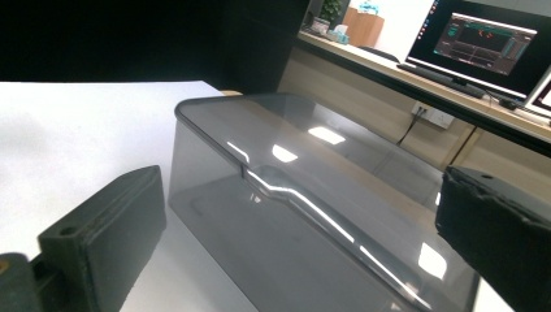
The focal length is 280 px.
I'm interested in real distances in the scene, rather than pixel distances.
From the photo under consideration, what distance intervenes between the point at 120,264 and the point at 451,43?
1.82 metres

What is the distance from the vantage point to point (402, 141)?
1.40 meters

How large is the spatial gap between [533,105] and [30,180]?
180.0 cm

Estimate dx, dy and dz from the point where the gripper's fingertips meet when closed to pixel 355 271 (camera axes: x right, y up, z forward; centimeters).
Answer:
(3.4, -5.2, 3.6)

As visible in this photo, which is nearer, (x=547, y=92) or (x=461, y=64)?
(x=547, y=92)

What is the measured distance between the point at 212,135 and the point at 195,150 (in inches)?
1.08

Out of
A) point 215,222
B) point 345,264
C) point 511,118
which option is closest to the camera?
point 345,264

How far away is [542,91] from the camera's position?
1282 millimetres

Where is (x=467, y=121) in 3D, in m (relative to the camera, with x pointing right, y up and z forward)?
(0.637, 0.115, 0.924)

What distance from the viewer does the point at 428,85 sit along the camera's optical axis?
121.1 centimetres

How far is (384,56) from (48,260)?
2.08 m

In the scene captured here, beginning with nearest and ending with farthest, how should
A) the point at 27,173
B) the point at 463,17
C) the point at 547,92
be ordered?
the point at 27,173
the point at 547,92
the point at 463,17

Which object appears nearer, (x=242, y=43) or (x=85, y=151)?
(x=85, y=151)

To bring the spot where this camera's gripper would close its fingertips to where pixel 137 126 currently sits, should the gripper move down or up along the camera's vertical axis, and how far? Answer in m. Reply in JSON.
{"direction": "up", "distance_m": 0.048}

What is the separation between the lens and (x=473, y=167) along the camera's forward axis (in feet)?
4.12

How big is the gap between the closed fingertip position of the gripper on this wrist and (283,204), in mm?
61

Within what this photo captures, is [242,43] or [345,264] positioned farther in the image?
[242,43]

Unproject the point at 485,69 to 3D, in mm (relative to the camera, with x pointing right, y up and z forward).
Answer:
(1063, 438, 1408)

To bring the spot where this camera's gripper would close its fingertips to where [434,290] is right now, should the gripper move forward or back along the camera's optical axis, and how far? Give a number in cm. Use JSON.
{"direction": "forward", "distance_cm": 2.3}

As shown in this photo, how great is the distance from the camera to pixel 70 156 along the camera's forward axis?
0.29 meters

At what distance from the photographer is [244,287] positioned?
0.22 meters

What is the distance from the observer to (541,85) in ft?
4.21

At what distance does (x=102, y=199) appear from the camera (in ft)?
0.22

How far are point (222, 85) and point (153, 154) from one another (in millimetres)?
1336

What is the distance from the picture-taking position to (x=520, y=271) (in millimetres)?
65

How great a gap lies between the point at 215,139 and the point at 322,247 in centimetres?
10.3

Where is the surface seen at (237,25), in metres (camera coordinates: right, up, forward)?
(-0.190, 0.670, 1.435)
